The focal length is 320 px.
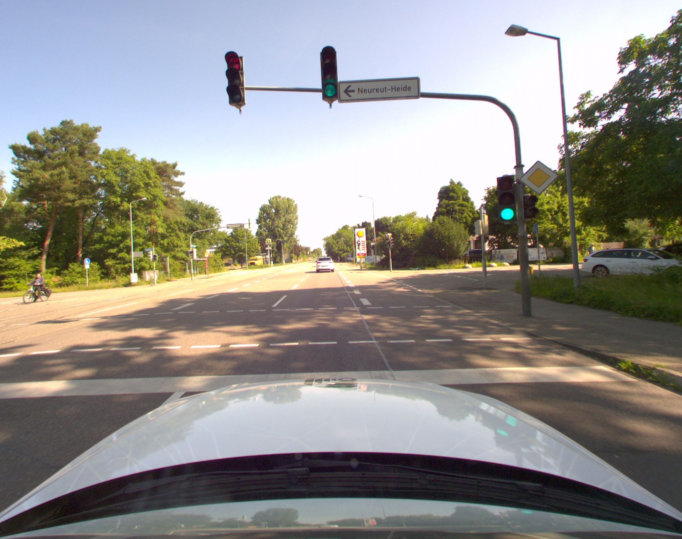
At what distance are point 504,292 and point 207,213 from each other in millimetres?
58936

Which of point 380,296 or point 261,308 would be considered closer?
point 261,308

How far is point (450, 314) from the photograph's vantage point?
8.62 m

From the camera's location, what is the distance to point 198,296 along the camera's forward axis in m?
14.7

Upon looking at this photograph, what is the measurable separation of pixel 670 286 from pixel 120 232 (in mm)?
39947

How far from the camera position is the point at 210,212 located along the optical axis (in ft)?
195

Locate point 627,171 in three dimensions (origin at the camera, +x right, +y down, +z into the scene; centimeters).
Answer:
(1432, -487, 1674)

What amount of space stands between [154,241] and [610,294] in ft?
147

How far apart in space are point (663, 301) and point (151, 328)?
1165 centimetres

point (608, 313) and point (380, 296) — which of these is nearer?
point (608, 313)

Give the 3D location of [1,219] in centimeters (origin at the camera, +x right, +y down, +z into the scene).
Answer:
(-3369, -486, 3028)

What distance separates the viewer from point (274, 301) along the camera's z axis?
39.1 feet

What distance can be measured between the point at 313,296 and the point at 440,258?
2313 centimetres

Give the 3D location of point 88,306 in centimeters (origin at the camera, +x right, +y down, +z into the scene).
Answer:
(-1090, 158, 1349)

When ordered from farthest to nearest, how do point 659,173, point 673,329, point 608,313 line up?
point 659,173, point 608,313, point 673,329

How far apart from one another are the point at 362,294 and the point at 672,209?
12.6 meters

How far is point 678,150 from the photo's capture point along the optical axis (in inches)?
471

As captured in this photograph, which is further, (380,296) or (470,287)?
(470,287)

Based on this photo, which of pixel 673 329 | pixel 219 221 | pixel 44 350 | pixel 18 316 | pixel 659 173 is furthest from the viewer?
pixel 219 221

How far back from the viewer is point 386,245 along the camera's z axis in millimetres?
35862

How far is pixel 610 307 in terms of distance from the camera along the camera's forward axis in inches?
346

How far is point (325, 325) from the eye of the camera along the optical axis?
7410 millimetres

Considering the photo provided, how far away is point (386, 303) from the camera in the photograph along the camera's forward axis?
1086 centimetres
